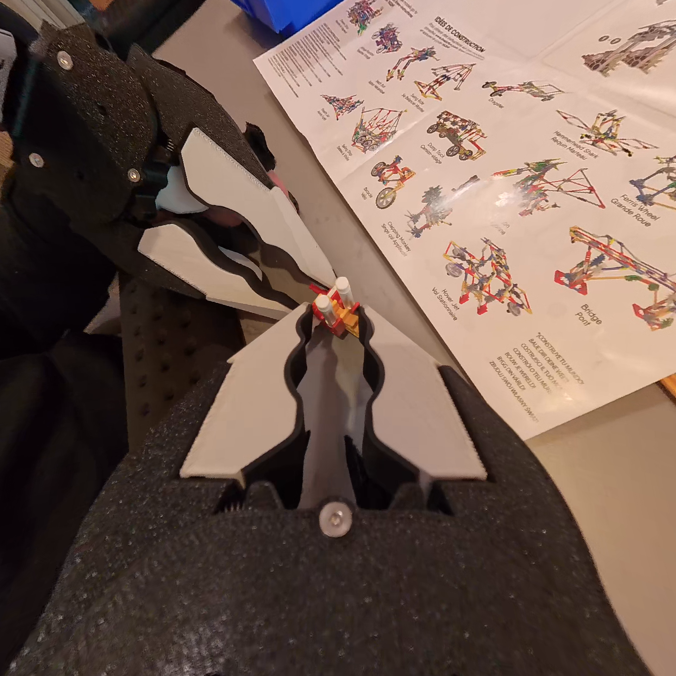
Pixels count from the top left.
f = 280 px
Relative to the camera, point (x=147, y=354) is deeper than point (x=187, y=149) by 7.6cm.
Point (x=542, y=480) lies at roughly 6.2cm from the camera.
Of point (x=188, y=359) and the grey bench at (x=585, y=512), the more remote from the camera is point (x=188, y=359).
